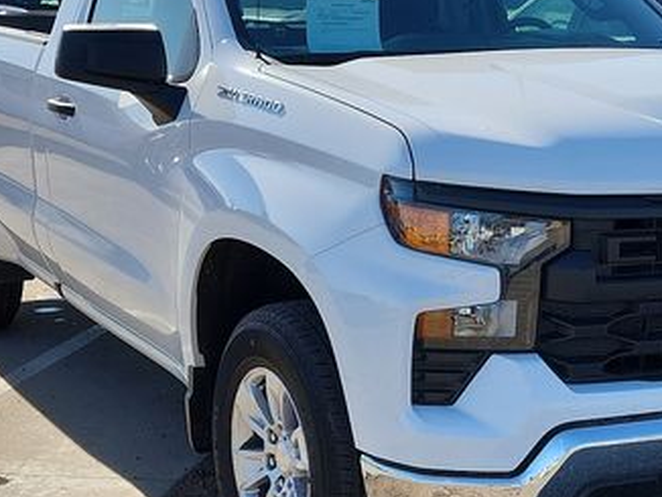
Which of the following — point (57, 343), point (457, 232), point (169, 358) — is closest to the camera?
point (457, 232)

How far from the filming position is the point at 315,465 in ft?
10.3

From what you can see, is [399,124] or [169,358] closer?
[399,124]

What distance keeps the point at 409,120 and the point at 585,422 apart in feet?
2.66

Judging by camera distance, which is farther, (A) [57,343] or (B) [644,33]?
(A) [57,343]

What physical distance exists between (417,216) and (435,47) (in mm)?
1344

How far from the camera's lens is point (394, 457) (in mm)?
2877

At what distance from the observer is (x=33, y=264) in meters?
5.39

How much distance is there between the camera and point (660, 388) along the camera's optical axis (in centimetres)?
283

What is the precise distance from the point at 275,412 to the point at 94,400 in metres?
2.22

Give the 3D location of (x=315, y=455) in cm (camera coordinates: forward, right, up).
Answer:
(312, -4, -51)

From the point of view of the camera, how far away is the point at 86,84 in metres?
4.34

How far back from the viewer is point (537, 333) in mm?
2822

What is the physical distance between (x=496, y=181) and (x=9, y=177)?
10.2 ft

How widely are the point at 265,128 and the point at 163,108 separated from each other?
590mm

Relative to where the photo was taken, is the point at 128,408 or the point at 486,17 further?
the point at 128,408

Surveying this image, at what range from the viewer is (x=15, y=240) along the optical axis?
18.0ft

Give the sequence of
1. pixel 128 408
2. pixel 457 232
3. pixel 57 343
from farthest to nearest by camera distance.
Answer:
pixel 57 343, pixel 128 408, pixel 457 232

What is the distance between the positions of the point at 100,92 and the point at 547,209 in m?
2.09

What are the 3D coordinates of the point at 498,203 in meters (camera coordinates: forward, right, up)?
(2.80, 0.37, 0.10)

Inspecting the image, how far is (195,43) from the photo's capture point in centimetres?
397

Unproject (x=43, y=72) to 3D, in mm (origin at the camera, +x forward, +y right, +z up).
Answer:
(4935, -1080, 667)

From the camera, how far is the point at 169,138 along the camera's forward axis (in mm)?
3902
